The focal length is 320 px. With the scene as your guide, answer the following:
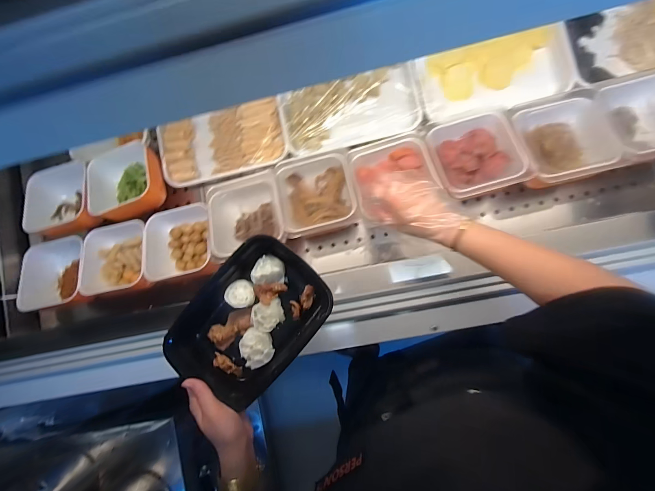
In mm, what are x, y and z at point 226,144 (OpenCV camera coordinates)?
(-242, -241, 761)

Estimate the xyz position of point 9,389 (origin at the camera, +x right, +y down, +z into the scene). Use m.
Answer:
(-0.610, 0.277, 0.610)

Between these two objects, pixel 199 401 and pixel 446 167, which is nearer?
pixel 199 401

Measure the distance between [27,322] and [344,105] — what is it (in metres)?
0.95

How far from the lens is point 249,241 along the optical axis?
385mm

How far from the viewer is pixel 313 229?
612 millimetres

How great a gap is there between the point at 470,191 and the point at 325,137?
32.7cm

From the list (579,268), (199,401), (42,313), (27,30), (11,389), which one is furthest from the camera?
(42,313)

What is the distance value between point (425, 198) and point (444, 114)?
1.100 ft

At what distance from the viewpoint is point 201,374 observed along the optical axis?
1.345 feet

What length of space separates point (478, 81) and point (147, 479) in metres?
1.08

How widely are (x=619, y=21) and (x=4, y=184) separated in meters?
1.50

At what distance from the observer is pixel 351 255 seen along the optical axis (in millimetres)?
705

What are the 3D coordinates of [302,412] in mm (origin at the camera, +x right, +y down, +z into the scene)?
(-121, 818, 1558)

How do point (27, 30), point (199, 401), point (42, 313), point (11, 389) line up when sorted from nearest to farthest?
point (199, 401) → point (27, 30) → point (11, 389) → point (42, 313)

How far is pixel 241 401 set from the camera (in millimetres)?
401

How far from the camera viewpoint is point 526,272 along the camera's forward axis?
14.38 inches

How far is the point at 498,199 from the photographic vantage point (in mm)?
677

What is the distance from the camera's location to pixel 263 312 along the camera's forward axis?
40.1 cm

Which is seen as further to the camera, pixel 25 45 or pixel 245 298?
pixel 25 45

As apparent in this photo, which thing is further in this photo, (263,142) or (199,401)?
(263,142)

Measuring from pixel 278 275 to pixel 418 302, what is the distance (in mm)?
266

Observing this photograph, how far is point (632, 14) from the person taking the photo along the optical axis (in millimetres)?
639
